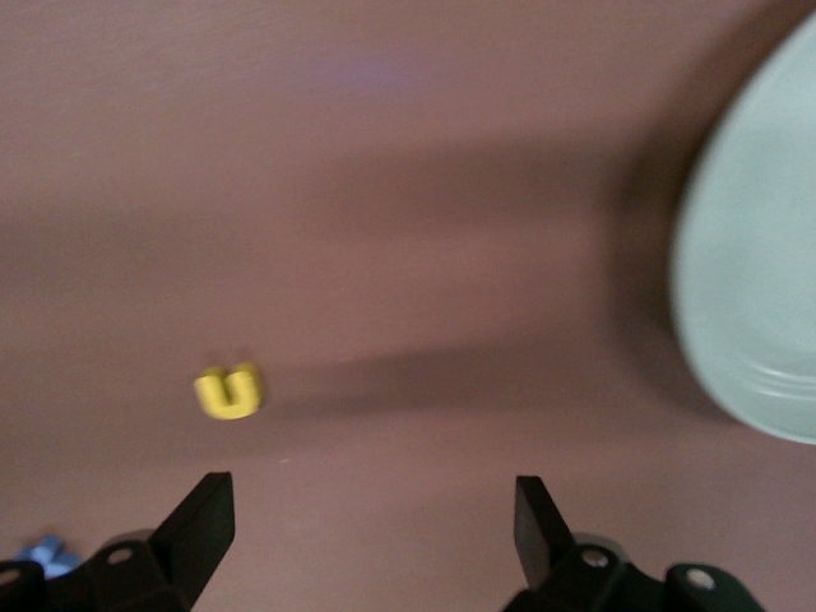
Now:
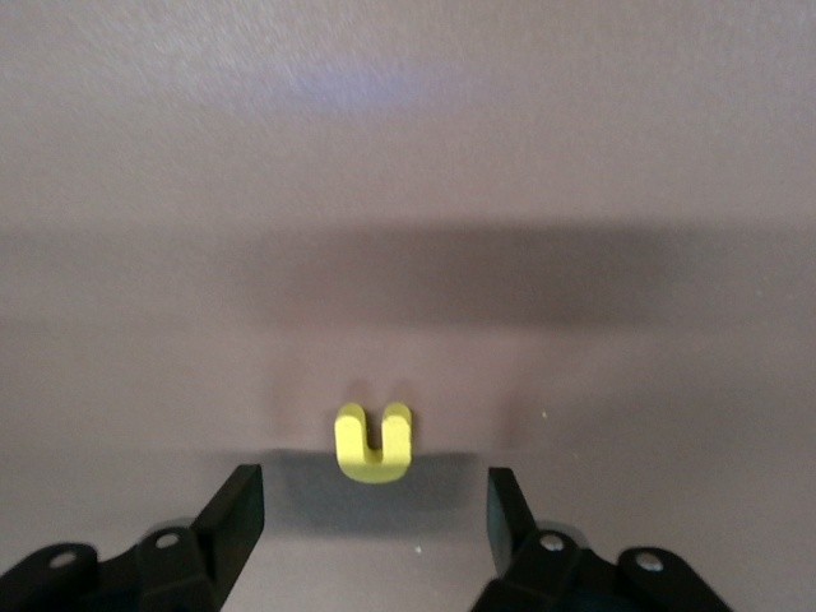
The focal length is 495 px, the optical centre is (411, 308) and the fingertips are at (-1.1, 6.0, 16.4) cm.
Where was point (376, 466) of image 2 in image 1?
[233, 407]
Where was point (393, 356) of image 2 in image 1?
[232, 331]
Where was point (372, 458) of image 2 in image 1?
[229, 402]
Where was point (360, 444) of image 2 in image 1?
[218, 394]
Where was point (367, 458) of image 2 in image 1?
[226, 403]
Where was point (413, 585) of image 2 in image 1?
[286, 485]
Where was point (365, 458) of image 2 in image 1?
[224, 403]
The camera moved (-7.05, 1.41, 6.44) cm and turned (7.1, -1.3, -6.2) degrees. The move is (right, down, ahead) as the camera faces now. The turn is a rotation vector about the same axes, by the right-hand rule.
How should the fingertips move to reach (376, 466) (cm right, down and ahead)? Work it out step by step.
In image 1: (233, 407)
Lens distortion: small
Corrected for the turn = (233, 407) rotated by (-7.1, 1.3, 6.2) degrees = (227, 452)
Parallax in x = 227 - 376 = -149 px
Pixels from centre = 227 - 411 = -184 px
Depth = (focal length * move right - pixels from centre * move ahead) / parallax = (495 * (-7.05) - (-184) * 6.44) / (-149) = (-3489.75 - (-1184.96)) / (-149) = -2304.79 / (-149) = 15.5 cm
Right of the camera = (x - centre x) * depth / focal length = (376 - 411) * 15.5 / 495 = -1.1 cm
Down from the camera = (y - centre y) * depth / focal length = (466 - 308) * 15.5 / 495 = 4.9 cm
From the fingertips = (right, down, depth) - fingertips = (-1.1, 4.9, 15.5) - (-1.1, 6.0, 16.4) = (0.0, -1.1, -0.9) cm
Would the fingertips close on that exact spot? maybe
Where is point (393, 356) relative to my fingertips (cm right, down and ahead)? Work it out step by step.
In image 1: (232, 331)
Lens distortion: small
Corrected for the turn = (232, 331) rotated by (-7.1, 1.3, 6.2) degrees = (238, 374)
Parallax in x = 238 - 393 = -155 px
Pixels from centre = 238 - 411 = -173 px
Depth = (focal length * move right - pixels from centre * move ahead) / parallax = (495 * (-7.05) - (-173) * 6.44) / (-155) = (-3489.75 - (-1114.12)) / (-155) = -2375.63 / (-155) = 15.3 cm
Right of the camera = (x - centre x) * depth / focal length = (393 - 411) * 15.3 / 495 = -0.6 cm
Down from the camera = (y - centre y) * depth / focal length = (356 - 308) * 15.3 / 495 = 1.5 cm
From the fingertips = (right, down, depth) - fingertips = (-0.6, 1.5, 15.3) - (-1.1, 6.0, 16.4) = (0.5, -4.5, -1.1) cm
Would the fingertips close on that exact spot? no
